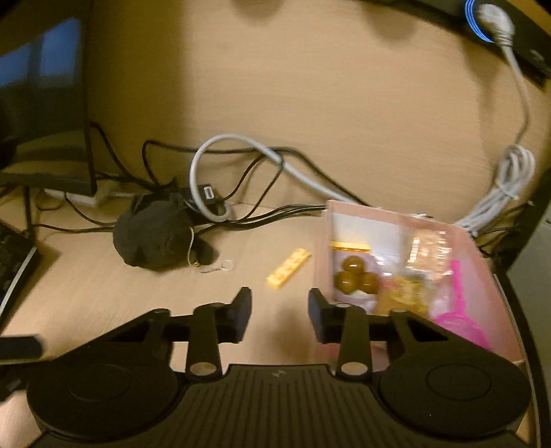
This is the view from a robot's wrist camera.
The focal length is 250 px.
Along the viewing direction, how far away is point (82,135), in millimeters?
about 184 mm

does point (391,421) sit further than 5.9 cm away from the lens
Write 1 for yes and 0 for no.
0

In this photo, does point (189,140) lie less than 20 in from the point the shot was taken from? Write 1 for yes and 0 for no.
1

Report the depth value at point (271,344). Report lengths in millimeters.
about 214 mm

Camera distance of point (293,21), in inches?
about 8.4 in

